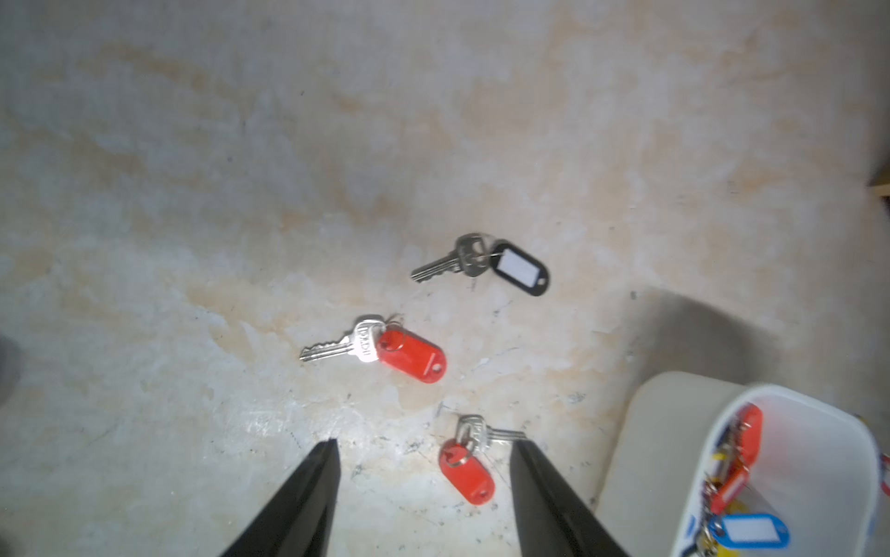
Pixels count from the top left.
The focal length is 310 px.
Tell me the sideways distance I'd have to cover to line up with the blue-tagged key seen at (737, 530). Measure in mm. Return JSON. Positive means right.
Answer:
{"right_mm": 246}
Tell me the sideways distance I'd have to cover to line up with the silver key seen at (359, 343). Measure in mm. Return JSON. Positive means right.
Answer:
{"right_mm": -46}
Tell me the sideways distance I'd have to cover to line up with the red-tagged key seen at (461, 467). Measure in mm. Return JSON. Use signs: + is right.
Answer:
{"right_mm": 18}
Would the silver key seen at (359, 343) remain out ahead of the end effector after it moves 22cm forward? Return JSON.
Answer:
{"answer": false}
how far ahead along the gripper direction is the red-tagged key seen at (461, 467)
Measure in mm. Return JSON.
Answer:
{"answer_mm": 69}
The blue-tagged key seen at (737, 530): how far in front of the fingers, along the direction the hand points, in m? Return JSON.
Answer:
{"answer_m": 0.076}
